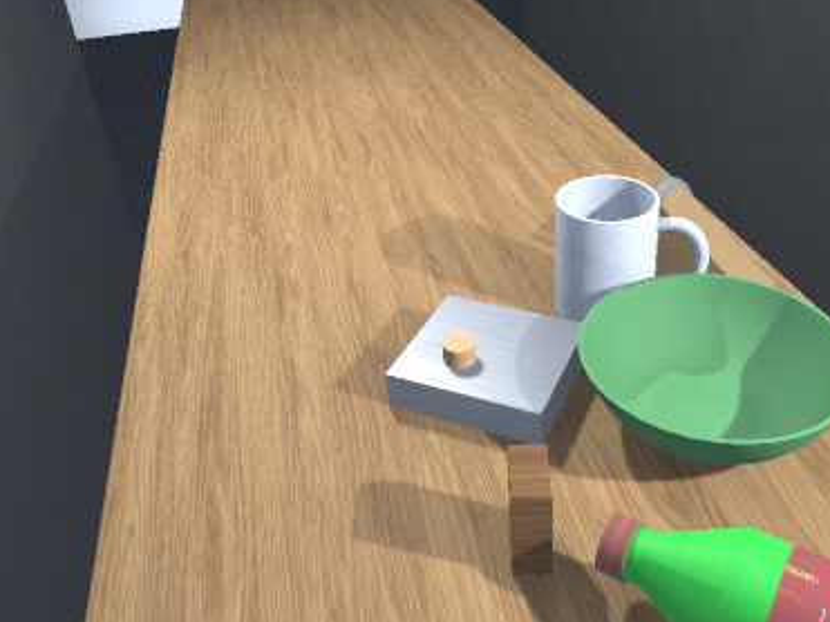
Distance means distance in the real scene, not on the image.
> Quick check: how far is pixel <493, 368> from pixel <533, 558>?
0.138 m
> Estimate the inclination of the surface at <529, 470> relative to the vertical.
90 degrees
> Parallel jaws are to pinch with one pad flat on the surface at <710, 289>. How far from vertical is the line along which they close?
68 degrees
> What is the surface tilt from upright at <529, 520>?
0 degrees
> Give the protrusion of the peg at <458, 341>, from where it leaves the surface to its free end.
0.014 m
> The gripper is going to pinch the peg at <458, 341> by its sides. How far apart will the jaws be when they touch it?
0.021 m
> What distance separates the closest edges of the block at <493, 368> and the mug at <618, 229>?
0.024 m
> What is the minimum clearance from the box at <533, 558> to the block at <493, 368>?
0.055 m
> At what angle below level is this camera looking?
35 degrees
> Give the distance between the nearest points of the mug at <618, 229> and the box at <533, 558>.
0.174 m
